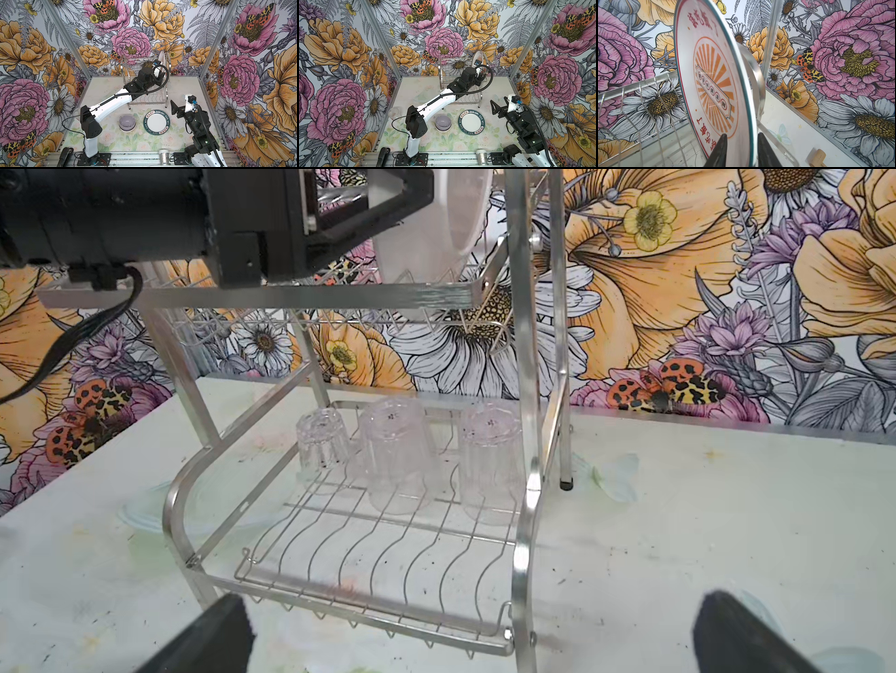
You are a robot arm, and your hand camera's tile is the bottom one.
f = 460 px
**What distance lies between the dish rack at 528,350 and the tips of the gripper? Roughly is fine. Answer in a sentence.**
From the end effector fingertips to the dish rack at 528,350 it is 20 cm.

